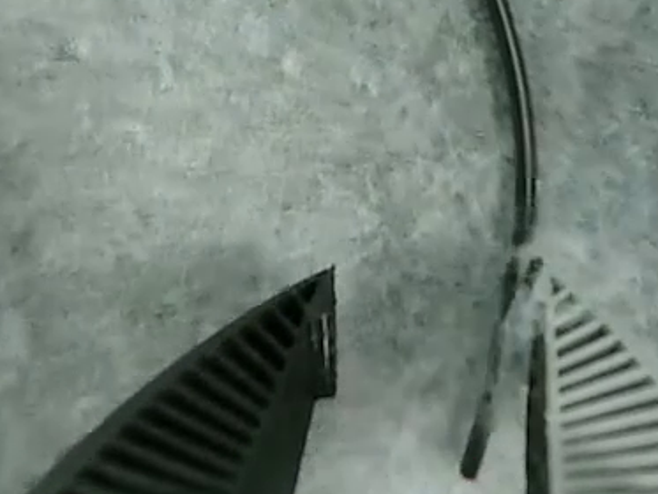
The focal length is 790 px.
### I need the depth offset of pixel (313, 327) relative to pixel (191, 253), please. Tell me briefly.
Depth difference is -29 millimetres.

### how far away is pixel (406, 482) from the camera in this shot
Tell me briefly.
Close to 149 millimetres.

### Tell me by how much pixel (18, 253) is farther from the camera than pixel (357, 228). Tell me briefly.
Pixel (18, 253) sits 21 millimetres further back.

